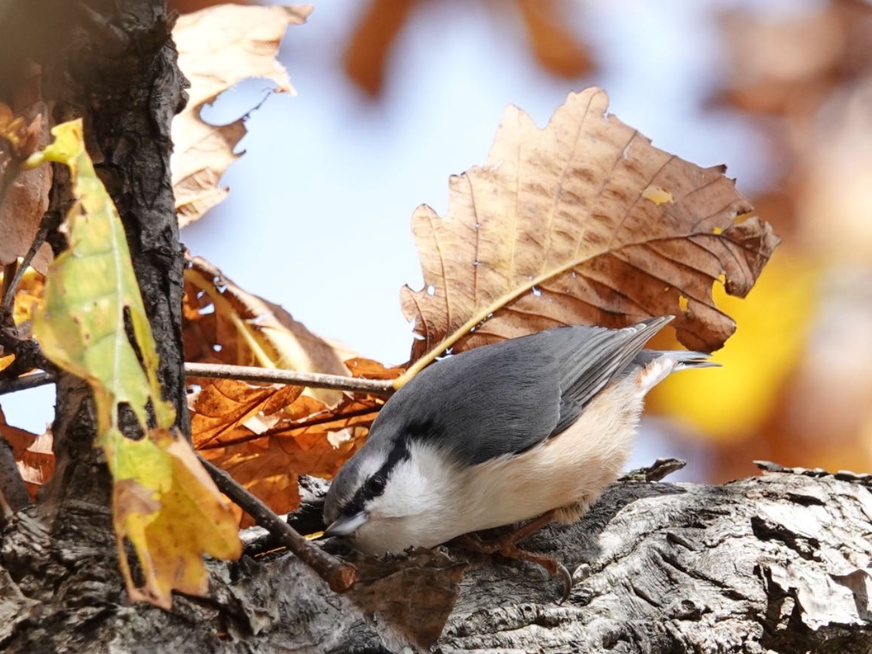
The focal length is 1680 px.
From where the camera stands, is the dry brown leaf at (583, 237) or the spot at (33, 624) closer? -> spot at (33, 624)
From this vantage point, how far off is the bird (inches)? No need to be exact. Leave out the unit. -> 19
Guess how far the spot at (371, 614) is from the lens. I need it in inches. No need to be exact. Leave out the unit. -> 14
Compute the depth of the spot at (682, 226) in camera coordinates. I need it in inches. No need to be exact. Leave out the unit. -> 18
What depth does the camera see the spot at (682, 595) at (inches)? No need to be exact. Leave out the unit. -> 16
